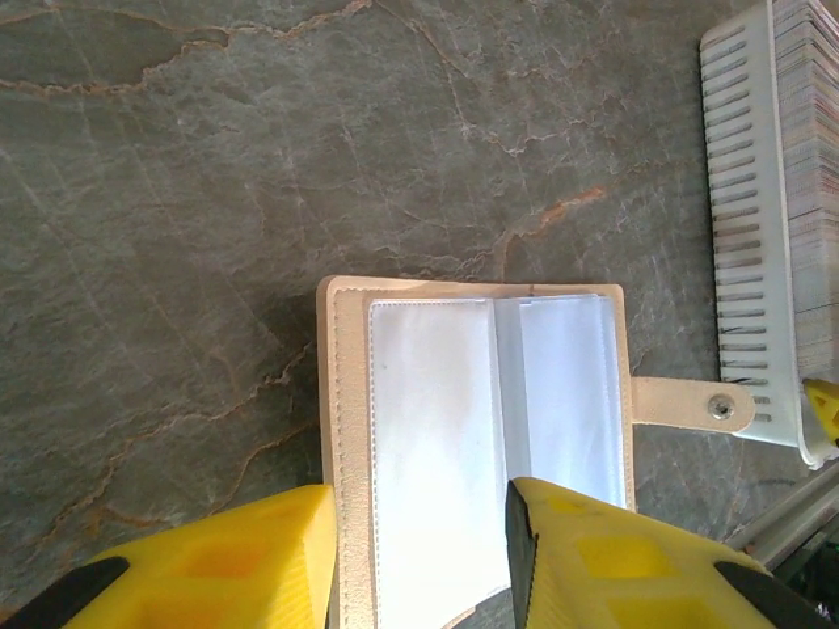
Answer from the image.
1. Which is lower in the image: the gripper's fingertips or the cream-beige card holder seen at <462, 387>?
the gripper's fingertips
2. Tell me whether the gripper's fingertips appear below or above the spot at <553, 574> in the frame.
above
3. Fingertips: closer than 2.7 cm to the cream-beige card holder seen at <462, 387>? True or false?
false
